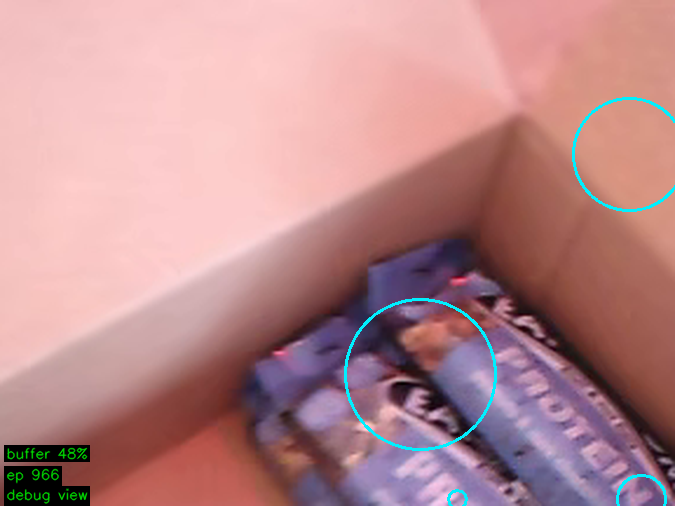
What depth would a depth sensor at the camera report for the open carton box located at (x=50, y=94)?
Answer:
It's about 9.4 in away.
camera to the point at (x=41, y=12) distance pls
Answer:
9.5 in, roughly.
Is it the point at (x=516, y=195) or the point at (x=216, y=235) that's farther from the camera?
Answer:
Probably the point at (x=516, y=195).
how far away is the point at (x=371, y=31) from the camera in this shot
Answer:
10.5 in, roughly.
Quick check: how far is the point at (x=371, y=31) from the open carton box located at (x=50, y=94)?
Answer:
About 3.1 in.
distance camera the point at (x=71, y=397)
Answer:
Roughly 9.8 in.
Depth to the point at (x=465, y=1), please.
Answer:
Its depth is about 10.8 in.
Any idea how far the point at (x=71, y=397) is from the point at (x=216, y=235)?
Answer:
I get 2.0 in.
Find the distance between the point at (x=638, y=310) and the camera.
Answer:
Depth: 10.8 in.
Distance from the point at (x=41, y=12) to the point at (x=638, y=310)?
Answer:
Roughly 6.4 in.
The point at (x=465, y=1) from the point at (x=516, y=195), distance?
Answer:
roughly 2.1 in
